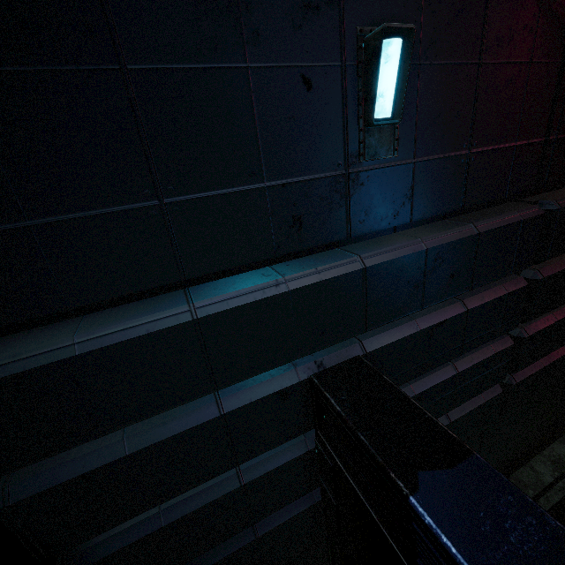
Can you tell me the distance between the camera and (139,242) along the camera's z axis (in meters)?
1.93

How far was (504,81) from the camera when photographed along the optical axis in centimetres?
278

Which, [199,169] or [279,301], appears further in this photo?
[279,301]

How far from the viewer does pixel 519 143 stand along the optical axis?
3.15 metres

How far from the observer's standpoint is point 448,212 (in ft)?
9.96

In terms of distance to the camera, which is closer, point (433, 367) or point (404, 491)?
point (404, 491)

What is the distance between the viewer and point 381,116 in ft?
7.48

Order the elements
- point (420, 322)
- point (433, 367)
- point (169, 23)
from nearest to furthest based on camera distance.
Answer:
1. point (169, 23)
2. point (420, 322)
3. point (433, 367)

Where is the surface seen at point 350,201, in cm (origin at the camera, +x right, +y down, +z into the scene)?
(61, -72, 251)

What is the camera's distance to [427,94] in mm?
2479

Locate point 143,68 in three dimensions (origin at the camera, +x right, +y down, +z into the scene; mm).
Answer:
(-813, -1252, 1652)

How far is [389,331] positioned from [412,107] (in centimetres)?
214

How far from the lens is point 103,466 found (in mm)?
2117

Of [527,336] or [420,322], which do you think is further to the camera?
[527,336]

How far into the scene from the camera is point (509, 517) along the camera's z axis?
1.48 meters

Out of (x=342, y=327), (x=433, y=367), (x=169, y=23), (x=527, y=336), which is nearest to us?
(x=169, y=23)

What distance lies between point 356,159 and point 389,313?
1509mm

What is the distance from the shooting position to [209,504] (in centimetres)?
269

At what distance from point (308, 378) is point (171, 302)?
1432 mm

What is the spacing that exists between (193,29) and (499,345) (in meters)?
4.99

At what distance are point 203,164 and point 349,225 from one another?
4.42 feet

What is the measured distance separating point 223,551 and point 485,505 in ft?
9.31

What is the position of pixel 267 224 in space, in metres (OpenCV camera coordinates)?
(-0.12, -0.46, 2.26)
